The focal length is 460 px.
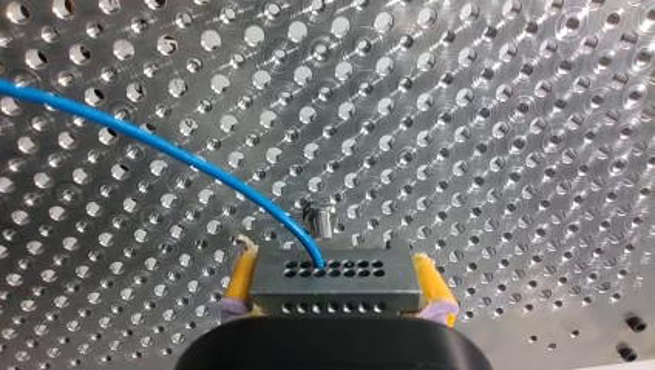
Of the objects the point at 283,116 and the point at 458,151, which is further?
the point at 458,151

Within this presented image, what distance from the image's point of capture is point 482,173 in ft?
0.883

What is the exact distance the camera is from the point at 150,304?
0.289 m

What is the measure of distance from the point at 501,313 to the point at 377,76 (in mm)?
191

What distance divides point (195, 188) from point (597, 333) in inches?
11.85

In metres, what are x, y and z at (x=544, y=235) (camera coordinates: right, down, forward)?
(0.136, 0.023, 0.294)

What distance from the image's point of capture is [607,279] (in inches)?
12.47

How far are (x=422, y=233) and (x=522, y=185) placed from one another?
0.065 m

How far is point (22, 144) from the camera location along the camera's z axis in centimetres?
23.2

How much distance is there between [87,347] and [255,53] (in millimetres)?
218

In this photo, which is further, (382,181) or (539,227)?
(539,227)

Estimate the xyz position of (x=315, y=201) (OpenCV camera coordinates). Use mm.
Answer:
(-8, 2, 267)

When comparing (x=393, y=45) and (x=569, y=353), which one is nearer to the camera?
(x=393, y=45)

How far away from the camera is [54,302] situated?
0.911 ft

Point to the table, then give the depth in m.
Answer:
(502, 114), 0.253 m

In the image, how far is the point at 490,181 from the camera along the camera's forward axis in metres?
0.272

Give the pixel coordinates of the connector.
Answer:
(340,278)

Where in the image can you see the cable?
[153, 144]

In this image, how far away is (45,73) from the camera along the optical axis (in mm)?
215

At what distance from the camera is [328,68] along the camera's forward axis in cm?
23.1
